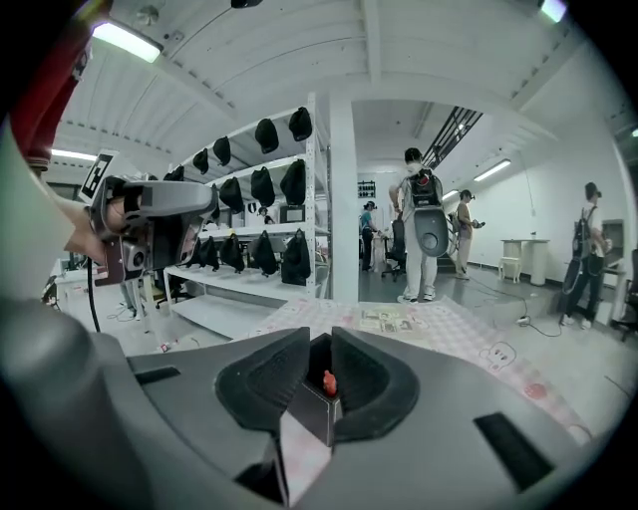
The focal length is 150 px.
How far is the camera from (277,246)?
1.912m

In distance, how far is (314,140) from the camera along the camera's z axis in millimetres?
806

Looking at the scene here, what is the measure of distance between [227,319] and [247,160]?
175.2cm

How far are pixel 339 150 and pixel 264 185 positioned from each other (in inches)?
31.92

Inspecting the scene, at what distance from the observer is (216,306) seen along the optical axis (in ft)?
5.375

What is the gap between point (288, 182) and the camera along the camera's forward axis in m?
0.775

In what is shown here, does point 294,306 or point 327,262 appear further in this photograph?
point 327,262

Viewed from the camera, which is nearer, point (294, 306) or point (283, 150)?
point (294, 306)

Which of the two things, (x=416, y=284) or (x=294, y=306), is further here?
(x=416, y=284)

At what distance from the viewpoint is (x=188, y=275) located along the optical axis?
3.975ft

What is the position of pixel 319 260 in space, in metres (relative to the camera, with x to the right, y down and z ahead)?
(-0.006, 0.055, 1.127)

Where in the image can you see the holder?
[316, 414]

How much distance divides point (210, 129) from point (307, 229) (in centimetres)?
276.0

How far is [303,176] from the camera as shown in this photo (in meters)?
0.802

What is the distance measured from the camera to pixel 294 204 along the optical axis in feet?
2.848

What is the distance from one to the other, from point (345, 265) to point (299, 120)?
3.657 feet

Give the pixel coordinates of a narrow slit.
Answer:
[321, 336]

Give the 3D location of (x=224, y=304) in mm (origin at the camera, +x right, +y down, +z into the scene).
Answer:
(-1254, 672, 1720)

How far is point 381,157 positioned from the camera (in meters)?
5.798
